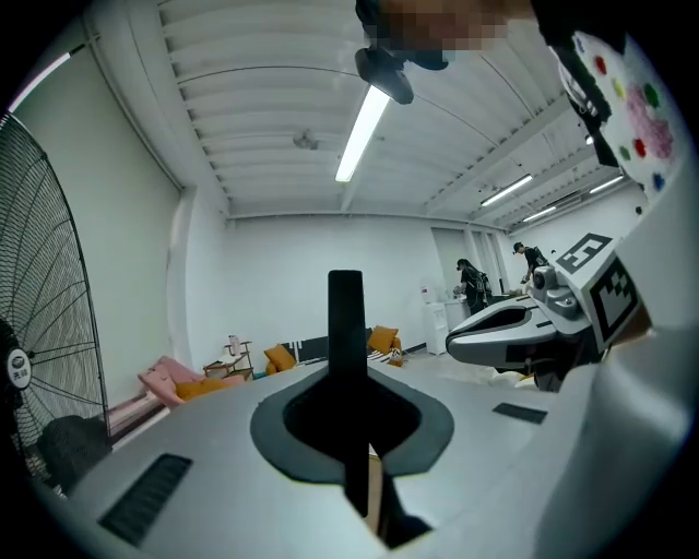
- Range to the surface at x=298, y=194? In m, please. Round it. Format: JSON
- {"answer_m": 2.43}
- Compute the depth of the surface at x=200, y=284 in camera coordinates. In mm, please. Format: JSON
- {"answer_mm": 1422}
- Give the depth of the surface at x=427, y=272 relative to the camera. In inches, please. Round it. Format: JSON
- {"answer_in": 125}
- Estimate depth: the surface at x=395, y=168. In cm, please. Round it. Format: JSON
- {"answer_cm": 209}
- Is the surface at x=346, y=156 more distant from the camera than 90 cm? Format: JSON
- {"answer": true}
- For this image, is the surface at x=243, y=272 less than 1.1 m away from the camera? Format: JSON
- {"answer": false}
